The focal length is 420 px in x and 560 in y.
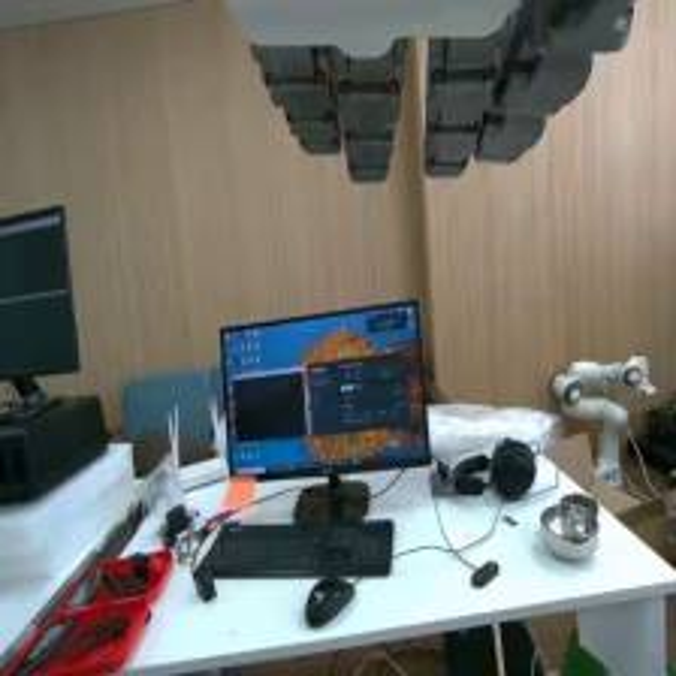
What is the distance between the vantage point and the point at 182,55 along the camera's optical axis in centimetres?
266.5

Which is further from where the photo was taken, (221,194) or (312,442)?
(221,194)

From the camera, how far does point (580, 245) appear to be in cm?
264.5

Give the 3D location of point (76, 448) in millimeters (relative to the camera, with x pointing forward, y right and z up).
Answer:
(1166, -755, -240)

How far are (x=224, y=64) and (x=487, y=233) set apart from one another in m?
1.867

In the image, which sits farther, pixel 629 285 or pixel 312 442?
pixel 629 285

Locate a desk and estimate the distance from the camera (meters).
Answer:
(451, 565), 0.850 meters

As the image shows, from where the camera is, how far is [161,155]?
270.3 centimetres

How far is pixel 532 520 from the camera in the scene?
946 mm

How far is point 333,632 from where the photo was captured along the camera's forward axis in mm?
741

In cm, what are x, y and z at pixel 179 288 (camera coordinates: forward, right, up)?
(275.7, -108.9, 24.3)

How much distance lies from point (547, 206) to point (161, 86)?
100.36 inches

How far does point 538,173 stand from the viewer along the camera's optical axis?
2.568m

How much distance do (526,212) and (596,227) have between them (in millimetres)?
497

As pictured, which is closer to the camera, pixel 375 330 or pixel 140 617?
pixel 140 617

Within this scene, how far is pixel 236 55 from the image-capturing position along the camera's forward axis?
2663 mm

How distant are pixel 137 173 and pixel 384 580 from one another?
263.9 cm

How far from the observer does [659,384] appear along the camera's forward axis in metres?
2.749
